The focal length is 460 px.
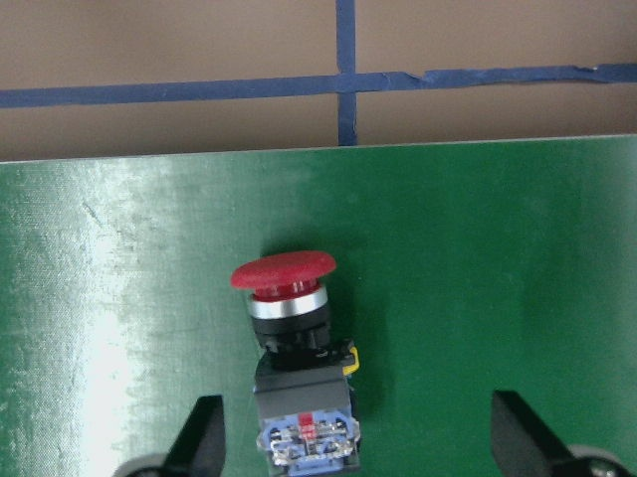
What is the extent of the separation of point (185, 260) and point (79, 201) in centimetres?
5.0

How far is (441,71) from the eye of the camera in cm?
24.6

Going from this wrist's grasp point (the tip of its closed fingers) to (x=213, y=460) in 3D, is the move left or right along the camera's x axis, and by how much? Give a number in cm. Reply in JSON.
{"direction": "left", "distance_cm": 4.3}

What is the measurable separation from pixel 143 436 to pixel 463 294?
0.480 ft

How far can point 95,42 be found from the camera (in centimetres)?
25.3

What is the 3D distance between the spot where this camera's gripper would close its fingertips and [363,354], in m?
0.032

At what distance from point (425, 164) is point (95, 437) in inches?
7.06

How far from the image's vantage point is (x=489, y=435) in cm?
18.9

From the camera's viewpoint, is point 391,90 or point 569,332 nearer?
point 569,332

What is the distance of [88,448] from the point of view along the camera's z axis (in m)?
0.197

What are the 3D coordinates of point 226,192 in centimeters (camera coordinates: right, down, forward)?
(-3.8, -1.9, 18.7)

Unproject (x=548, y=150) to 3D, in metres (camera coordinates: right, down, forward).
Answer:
(0.089, -0.034, 0.180)

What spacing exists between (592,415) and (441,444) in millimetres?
62

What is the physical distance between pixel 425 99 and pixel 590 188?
0.099 m

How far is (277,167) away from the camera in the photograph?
0.185m

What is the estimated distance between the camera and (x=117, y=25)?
25.2 cm

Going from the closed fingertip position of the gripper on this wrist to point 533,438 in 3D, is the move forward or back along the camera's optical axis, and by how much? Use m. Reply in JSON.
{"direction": "back", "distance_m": 0.044}

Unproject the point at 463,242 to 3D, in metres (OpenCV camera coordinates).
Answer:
(0.057, 0.002, 0.185)

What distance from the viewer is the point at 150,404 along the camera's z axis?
19.5cm

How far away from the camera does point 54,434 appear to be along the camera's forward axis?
0.198 metres

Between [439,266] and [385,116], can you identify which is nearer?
[439,266]

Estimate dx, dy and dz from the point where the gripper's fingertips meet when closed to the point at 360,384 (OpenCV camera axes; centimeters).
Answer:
(0.5, 0.2, 3.1)

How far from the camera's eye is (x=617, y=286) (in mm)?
184

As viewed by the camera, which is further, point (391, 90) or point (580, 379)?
point (391, 90)

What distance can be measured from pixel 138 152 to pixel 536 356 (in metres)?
0.222
